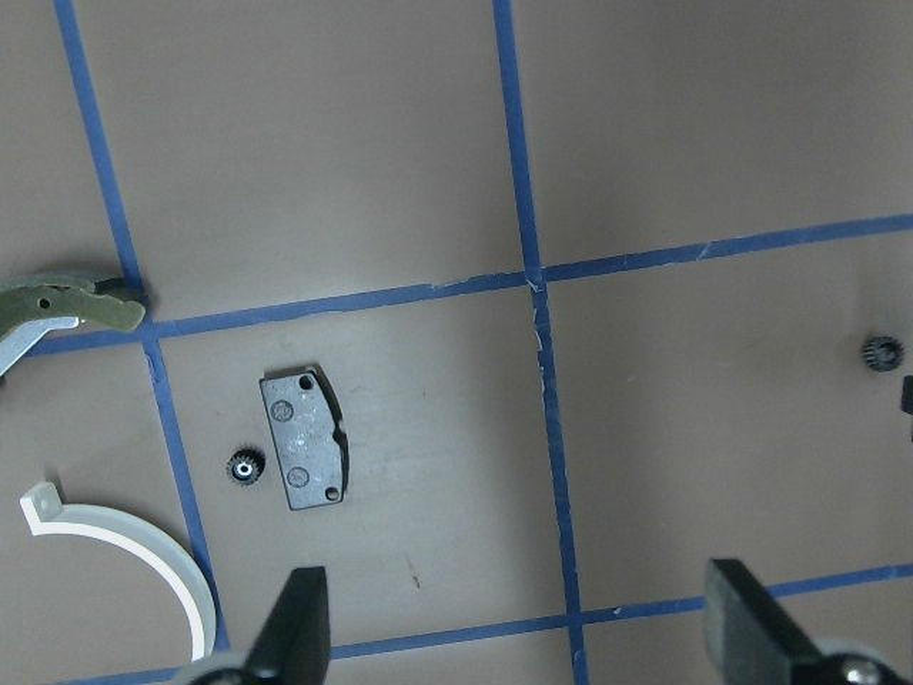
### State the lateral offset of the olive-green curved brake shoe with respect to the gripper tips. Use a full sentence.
The left/right gap between the gripper fingers and the olive-green curved brake shoe measures 0.255m to the left.

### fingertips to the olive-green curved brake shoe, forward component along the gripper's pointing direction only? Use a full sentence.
Only counting the approach direction, the olive-green curved brake shoe is forward of the fingertip plane by 0.230m.

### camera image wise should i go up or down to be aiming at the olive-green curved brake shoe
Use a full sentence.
In image space, the end effector points at the olive-green curved brake shoe after moving up.

